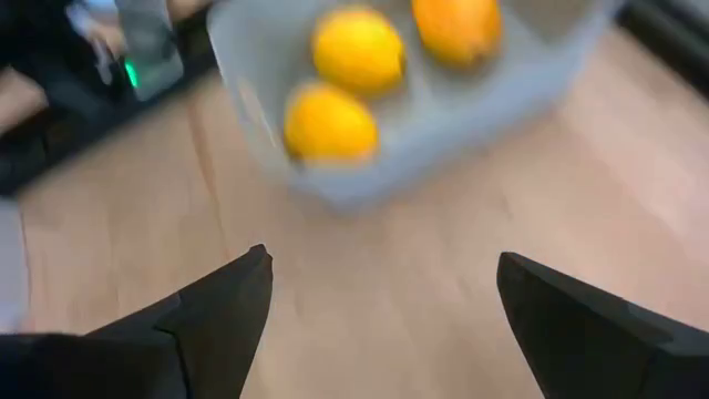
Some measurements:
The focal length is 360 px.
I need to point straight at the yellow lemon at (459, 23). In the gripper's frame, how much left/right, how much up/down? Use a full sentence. To line the gripper up with the yellow lemon at (459, 23) in its own frame, it should move 5.1 cm to the right and 8.0 cm up.
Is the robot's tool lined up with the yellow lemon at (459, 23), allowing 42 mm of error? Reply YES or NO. NO
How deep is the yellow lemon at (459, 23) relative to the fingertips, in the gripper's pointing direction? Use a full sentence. The fingertips would draw even with the yellow lemon at (459, 23) after a forward move of 14.2 cm.
